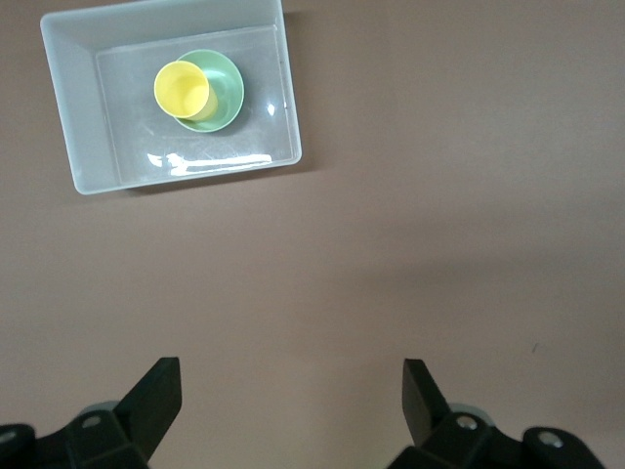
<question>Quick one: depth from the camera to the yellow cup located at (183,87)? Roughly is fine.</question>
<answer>Roughly 527 mm from the viewpoint.</answer>
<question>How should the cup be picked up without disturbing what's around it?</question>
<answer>Grip it gently by its sides and lift it slowly so the bowl beside it doesn't shift.</answer>
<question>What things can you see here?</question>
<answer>A tray, a cup, a bowl and two black gripper fingers</answer>
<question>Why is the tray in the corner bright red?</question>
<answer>The tray isn't red; it's a pale whitish-grey.</answer>
